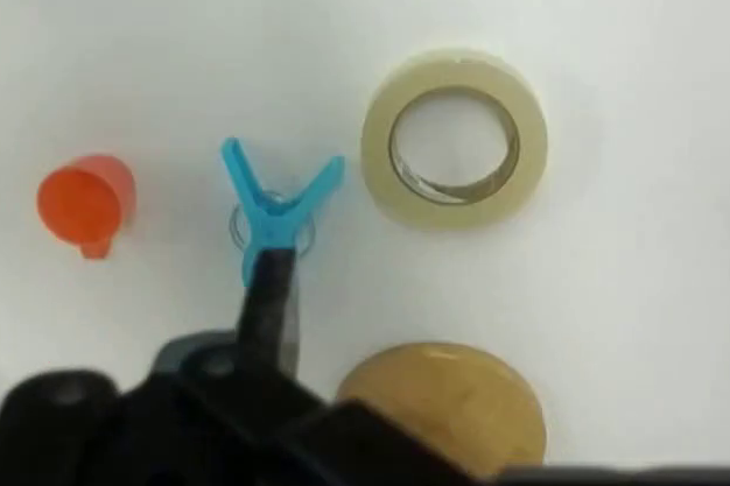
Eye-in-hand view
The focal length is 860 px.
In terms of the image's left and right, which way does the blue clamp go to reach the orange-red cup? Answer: Left.
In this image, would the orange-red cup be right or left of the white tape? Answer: Left.
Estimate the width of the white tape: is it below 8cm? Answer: No.
